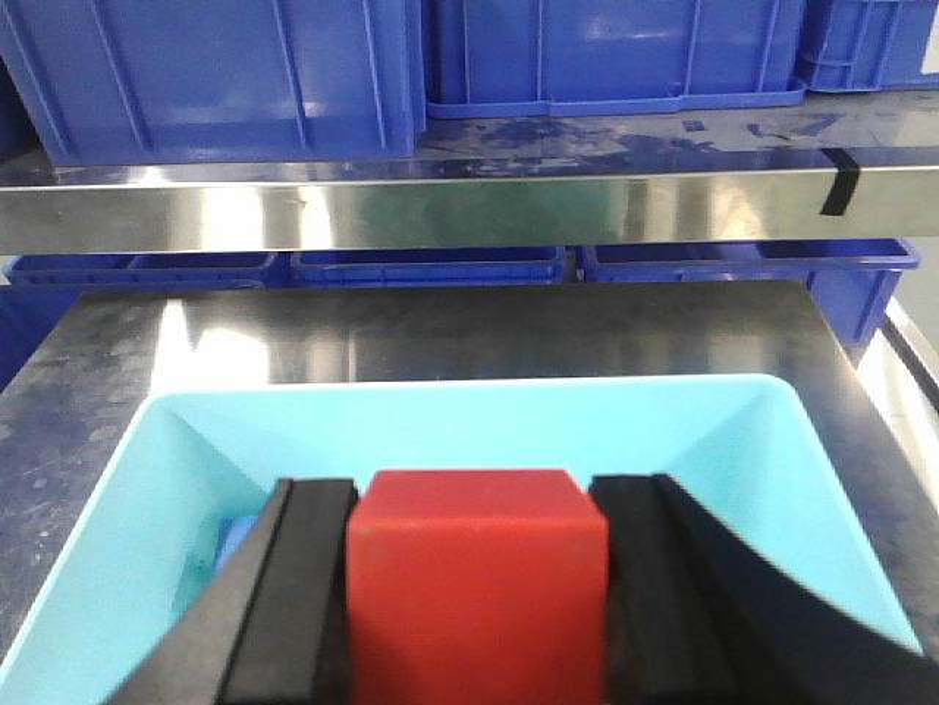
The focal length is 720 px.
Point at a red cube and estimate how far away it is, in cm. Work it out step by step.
Pixel: (480, 566)
Opposite edges: (348, 587), (606, 587)
Span in the image = 606 - 348 = 258 px
Real span: about 3.3 cm
Depth = focal length * real span / span in the image = 720 * 3.3 / 258 = 9.2 cm
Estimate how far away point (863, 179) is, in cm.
53.1
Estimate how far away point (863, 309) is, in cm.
97.7
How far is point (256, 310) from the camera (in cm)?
59.0
